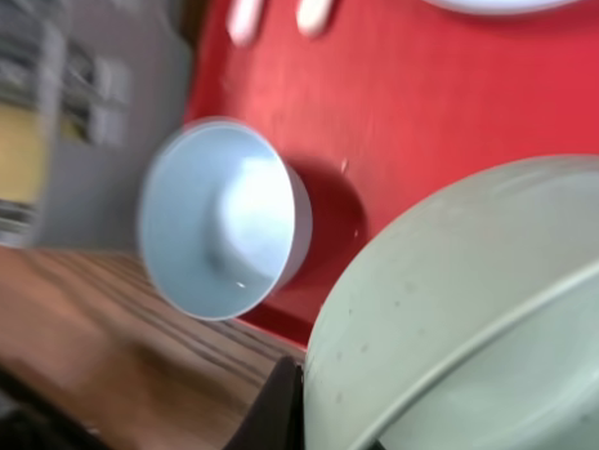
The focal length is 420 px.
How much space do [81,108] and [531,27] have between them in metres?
0.28

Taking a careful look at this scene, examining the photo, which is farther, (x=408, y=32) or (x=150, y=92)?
(x=150, y=92)

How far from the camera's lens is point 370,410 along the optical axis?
59 mm

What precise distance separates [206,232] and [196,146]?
64 mm

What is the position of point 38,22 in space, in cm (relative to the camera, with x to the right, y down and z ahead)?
(-25.7, -19.9, 40.7)

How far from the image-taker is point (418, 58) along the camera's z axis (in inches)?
9.61

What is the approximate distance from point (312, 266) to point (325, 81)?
120mm

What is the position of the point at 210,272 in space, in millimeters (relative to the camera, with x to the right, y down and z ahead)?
(-62, 33, 291)

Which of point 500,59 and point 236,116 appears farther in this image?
point 236,116

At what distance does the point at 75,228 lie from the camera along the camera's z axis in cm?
27.4

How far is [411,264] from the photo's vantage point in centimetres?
7.6

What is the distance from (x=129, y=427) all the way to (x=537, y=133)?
0.36m

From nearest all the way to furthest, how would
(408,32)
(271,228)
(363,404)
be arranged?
(363,404) < (408,32) < (271,228)

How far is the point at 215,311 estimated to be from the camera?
0.819 feet

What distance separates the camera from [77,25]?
0.849 ft

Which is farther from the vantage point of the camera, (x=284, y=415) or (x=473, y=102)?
(x=473, y=102)

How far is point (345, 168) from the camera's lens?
0.860ft

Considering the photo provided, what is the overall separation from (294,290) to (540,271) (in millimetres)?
224

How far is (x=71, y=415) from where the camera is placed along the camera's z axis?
0.38 meters

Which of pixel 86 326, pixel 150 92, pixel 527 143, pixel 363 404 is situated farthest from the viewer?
pixel 86 326

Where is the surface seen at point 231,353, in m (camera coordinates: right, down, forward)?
(-0.048, 0.091, 0.298)

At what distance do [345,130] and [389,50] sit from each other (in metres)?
0.05

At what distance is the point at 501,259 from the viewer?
0.06 meters
